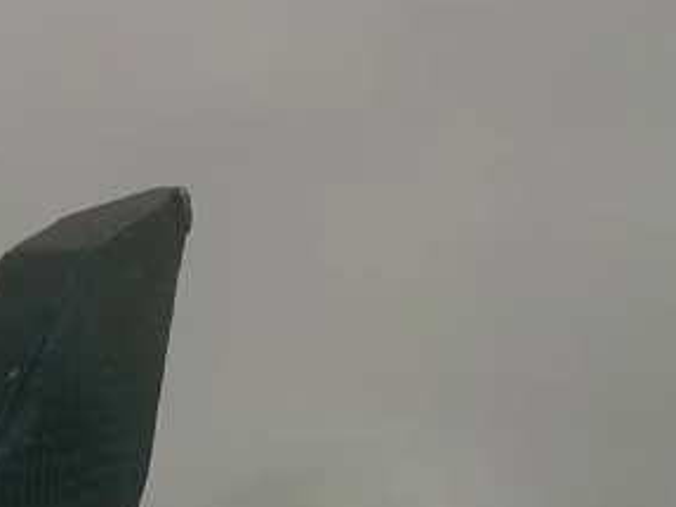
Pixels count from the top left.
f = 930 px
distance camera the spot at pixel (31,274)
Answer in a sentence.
Looking through the camera, the spot at pixel (31,274) is about 7.5 cm away.

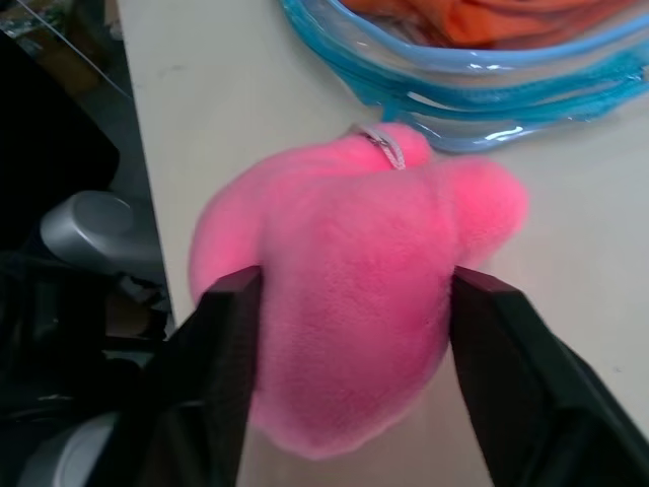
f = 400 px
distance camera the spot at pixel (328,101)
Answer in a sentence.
Looking through the camera, the spot at pixel (328,101) is about 19.3 cm away.

